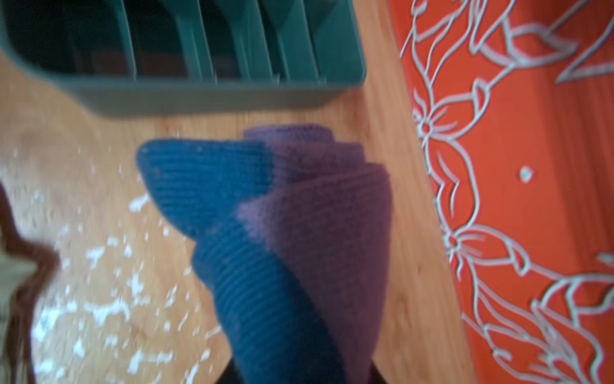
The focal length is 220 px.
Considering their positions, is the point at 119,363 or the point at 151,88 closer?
the point at 151,88

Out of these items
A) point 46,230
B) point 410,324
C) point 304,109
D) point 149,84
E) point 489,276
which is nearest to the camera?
point 149,84

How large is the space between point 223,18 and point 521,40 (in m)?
0.43

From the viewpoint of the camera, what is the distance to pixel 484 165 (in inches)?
15.16

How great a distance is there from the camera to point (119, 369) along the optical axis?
200mm

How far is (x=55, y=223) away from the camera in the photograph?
19.2 centimetres

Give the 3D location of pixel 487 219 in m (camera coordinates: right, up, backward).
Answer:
(0.348, -0.058, -0.397)

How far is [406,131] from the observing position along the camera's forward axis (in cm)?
42.7

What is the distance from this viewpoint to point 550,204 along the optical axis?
0.33 meters

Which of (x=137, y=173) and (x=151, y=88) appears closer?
(x=151, y=88)

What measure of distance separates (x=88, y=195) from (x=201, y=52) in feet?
0.62

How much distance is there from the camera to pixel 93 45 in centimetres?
21.9

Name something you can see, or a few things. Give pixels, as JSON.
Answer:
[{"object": "purple sock", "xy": [315, 216]}]

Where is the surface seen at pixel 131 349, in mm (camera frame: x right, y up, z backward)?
(-160, -147, -205)

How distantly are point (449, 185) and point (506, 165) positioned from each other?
0.10 meters

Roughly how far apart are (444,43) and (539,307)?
45.8 cm

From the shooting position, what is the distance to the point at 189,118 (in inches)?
9.93

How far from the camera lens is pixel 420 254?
16.05 inches
